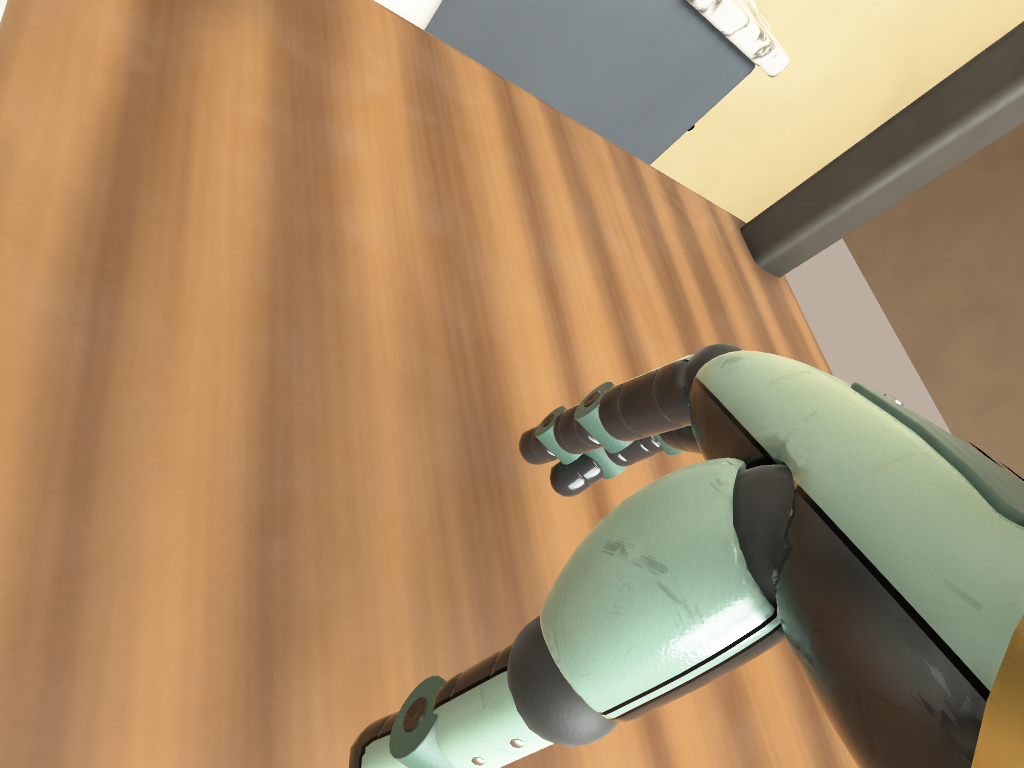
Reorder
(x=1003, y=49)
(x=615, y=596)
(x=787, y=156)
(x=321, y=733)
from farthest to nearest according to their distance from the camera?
(x=787, y=156) → (x=1003, y=49) → (x=321, y=733) → (x=615, y=596)

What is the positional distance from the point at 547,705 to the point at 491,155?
316mm

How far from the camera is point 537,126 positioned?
1.312 ft

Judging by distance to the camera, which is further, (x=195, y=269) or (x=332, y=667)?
(x=195, y=269)

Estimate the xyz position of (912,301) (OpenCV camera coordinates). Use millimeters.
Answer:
(3068, -632, 4566)

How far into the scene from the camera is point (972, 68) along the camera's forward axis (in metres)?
0.438

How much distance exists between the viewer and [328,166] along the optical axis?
25.5cm

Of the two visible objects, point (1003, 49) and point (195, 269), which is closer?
point (195, 269)

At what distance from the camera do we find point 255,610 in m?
0.158

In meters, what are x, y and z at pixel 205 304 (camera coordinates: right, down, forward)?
(-0.097, -0.025, 0.190)

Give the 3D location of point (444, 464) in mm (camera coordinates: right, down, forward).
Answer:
(-25, 30, 219)

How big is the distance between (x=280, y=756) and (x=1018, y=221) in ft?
17.997

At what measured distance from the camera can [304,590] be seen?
168 millimetres

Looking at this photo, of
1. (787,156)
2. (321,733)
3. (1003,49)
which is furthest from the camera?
(787,156)

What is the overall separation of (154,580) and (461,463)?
0.105 metres

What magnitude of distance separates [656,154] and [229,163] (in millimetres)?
1415

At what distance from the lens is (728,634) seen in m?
0.072

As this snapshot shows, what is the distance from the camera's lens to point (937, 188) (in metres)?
4.550

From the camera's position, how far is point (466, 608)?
0.197 meters

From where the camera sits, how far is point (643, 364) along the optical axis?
341 mm

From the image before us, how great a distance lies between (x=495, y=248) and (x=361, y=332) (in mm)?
105

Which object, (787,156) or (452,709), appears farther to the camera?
(787,156)

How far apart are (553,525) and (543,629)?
154mm
